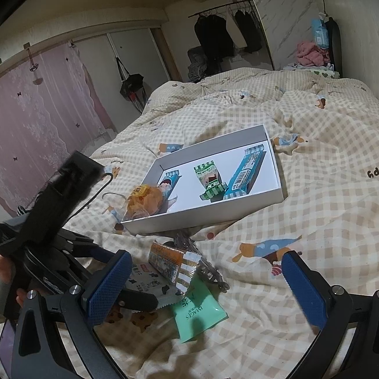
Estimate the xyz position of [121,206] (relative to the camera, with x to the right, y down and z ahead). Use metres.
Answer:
(-0.136, 0.033, 0.338)

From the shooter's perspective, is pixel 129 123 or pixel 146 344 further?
pixel 129 123

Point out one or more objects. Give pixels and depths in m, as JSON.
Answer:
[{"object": "checked quilt", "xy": [336, 221], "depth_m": 0.102}]

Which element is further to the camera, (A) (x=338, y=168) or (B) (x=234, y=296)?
(A) (x=338, y=168)

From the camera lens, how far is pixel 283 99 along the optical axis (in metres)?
0.378

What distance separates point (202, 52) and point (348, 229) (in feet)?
9.032

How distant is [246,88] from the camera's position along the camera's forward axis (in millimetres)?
617

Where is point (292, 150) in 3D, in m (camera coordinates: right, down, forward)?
(0.175, -0.070, 0.266)

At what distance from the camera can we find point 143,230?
11.73 inches

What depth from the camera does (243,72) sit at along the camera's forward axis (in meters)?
0.950

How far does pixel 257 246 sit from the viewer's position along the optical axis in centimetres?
15.8

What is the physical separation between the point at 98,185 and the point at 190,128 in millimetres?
273

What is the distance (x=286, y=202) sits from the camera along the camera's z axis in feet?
0.557

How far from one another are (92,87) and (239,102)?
1.628 m

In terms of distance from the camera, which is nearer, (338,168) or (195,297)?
(195,297)

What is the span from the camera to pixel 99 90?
1518 mm

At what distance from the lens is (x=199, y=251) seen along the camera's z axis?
0.218 m

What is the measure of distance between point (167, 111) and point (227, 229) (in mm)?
787
